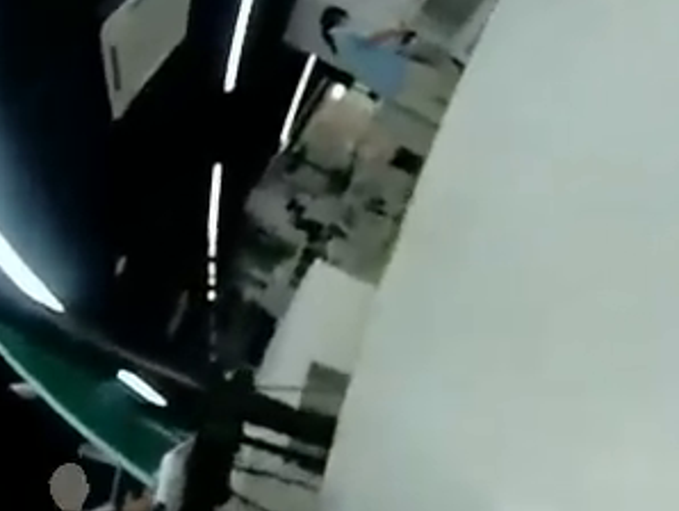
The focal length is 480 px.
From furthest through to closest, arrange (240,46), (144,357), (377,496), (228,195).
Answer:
1. (228,195)
2. (240,46)
3. (144,357)
4. (377,496)

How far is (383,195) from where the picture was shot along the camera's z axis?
477.1 cm

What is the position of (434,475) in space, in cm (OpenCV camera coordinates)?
(4.4, 11.2, 22.5)

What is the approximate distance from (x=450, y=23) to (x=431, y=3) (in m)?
0.167

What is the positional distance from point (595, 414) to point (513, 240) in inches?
5.38

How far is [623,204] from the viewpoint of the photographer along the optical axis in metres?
0.166

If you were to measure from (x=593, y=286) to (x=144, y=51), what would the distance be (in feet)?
11.561

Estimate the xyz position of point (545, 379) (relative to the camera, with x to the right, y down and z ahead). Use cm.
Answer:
(7.8, 4.8, 16.8)

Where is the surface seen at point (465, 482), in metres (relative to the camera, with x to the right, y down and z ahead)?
(0.052, 0.101, 0.192)

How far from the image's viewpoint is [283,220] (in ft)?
17.582

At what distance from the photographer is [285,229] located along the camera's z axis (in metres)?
5.333

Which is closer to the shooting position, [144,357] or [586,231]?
[586,231]

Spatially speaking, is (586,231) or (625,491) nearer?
(625,491)

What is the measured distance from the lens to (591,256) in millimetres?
174

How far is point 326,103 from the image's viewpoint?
495.6 centimetres

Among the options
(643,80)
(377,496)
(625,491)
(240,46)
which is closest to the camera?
(625,491)

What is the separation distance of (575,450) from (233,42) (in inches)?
210.96

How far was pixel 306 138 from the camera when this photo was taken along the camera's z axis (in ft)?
16.715

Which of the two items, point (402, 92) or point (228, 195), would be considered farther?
point (228, 195)

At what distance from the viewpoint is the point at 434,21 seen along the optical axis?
8.354 ft

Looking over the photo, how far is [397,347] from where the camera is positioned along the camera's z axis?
0.382 m

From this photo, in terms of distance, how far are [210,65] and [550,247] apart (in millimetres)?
5057

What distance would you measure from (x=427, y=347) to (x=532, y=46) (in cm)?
31.0
